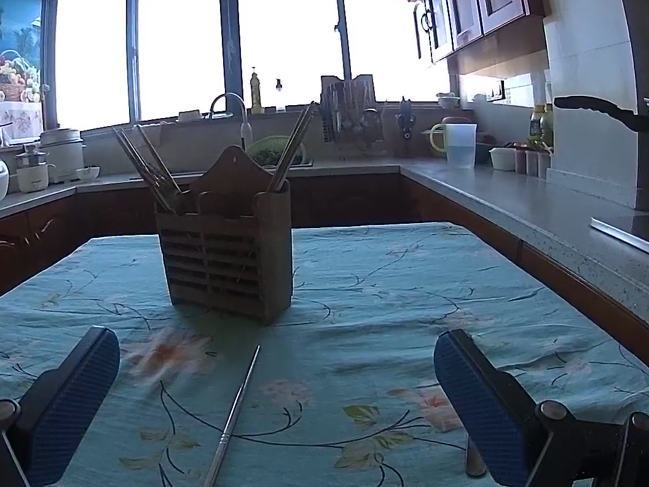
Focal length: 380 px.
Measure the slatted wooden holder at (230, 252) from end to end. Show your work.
Real span: about 18.7 cm
Endpoints: (221, 156), (226, 311)
Span in the image = sqrt((226 - 221)^2 + (311 - 156)^2) = 155 px
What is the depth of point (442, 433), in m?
0.209
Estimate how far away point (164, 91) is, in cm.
219.5
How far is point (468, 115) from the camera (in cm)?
186.0
